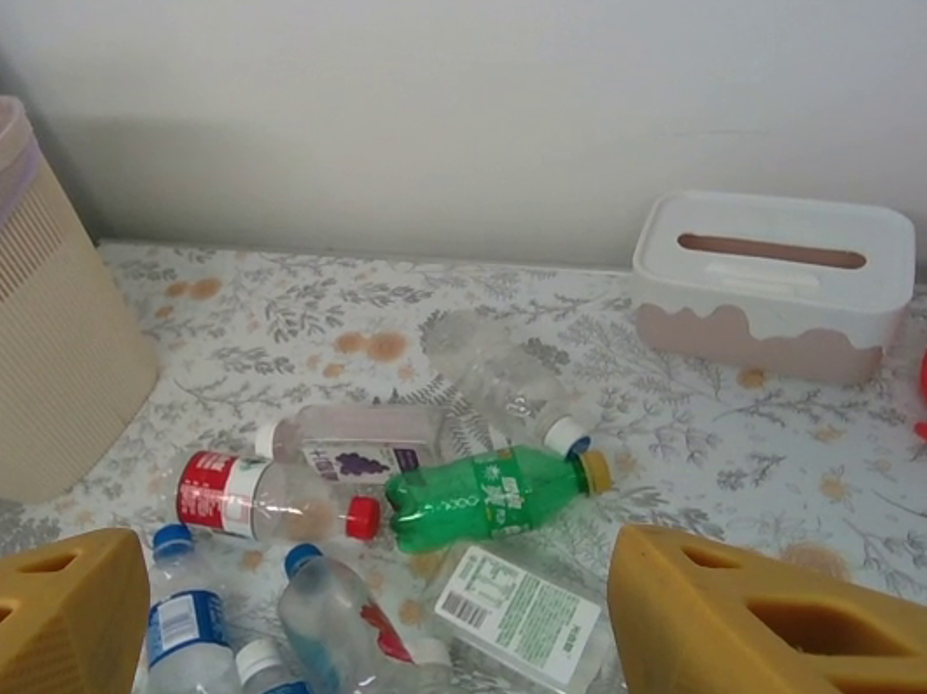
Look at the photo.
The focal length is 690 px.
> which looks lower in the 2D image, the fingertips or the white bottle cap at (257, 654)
the white bottle cap at (257, 654)
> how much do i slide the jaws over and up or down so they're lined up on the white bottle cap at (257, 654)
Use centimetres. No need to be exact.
8cm to the left, then 33cm down
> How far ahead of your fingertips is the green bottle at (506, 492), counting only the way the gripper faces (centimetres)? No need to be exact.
30cm
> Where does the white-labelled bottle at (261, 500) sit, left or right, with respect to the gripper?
left
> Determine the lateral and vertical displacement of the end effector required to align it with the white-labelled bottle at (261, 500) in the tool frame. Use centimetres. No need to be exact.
9cm to the left, then 29cm down
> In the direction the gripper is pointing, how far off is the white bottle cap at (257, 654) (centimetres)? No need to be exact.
23cm
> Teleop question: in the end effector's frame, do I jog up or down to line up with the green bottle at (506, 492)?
down
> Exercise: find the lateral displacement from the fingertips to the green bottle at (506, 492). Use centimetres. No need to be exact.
9cm to the right
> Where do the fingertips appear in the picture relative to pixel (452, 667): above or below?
above
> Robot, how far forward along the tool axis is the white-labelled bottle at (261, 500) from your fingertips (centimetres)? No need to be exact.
33cm
